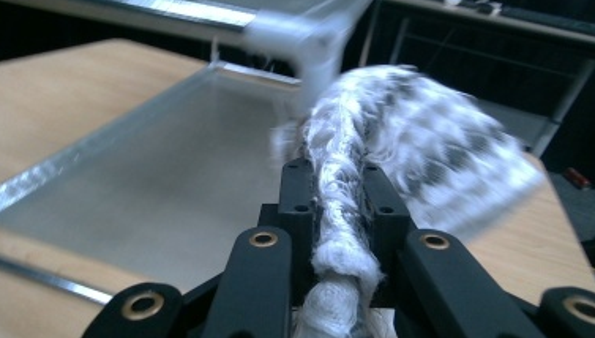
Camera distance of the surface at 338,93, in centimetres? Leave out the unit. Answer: 13
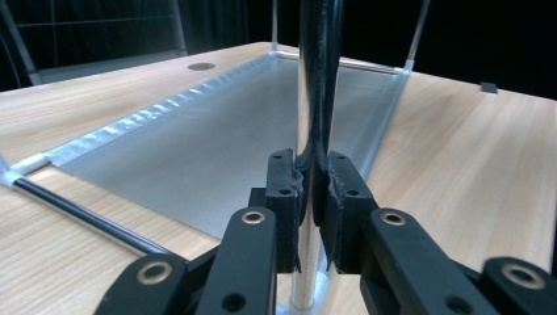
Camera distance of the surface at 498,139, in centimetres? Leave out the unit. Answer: 31
